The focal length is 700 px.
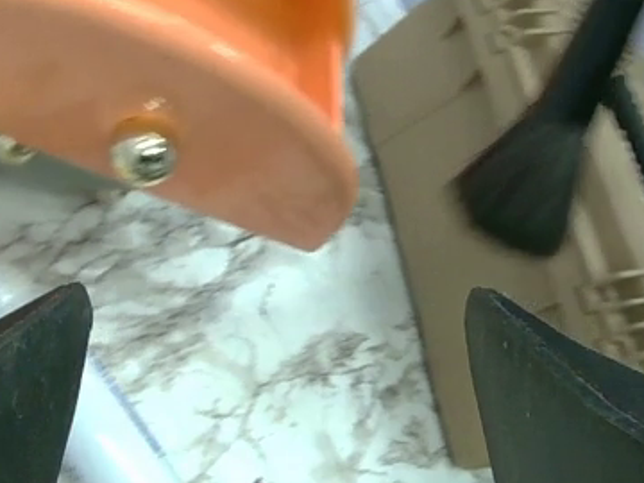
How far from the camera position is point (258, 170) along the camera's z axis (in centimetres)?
25.4

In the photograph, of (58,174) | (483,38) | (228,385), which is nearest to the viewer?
(58,174)

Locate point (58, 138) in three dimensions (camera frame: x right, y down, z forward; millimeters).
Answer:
(-89, -35, 232)

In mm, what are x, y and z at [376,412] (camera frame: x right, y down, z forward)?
(43, 136, 565)

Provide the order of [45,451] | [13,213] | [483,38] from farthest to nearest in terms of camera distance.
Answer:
[483,38] → [13,213] → [45,451]

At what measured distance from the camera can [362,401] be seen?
0.557 meters

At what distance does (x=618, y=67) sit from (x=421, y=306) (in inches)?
18.59

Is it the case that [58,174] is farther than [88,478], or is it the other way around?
[58,174]

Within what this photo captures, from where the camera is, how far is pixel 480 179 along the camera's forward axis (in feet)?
0.636

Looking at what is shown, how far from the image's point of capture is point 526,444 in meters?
0.111

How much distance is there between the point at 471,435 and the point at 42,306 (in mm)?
509

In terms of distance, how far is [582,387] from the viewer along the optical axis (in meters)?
0.092

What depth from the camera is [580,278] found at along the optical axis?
1.650ft

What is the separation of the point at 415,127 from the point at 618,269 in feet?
0.759

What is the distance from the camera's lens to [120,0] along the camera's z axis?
0.186 metres

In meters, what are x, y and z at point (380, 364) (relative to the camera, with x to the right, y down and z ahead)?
(0.048, 0.102, 0.590)

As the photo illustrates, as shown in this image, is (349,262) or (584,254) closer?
(584,254)

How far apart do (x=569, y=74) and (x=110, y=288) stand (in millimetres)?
330

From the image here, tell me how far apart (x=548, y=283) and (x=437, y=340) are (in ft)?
0.409

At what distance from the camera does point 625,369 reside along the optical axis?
0.332 feet

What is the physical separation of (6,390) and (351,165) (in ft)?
0.561

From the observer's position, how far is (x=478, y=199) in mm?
194

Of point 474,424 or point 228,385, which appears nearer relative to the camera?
point 228,385
